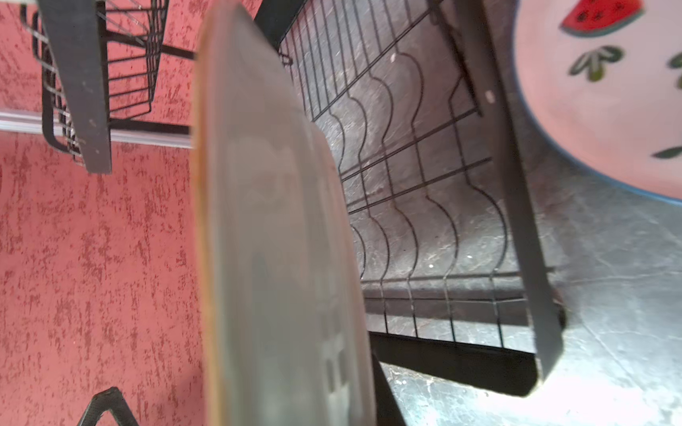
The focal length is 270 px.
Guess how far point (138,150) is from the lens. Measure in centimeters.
about 74.2 centimeters
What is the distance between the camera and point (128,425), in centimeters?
about 21.0 centimeters
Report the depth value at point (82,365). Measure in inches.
about 22.0 inches
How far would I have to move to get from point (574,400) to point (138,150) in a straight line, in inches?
about 37.6 inches
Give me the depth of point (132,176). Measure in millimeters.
about 716 millimeters
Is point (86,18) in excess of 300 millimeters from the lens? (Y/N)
N
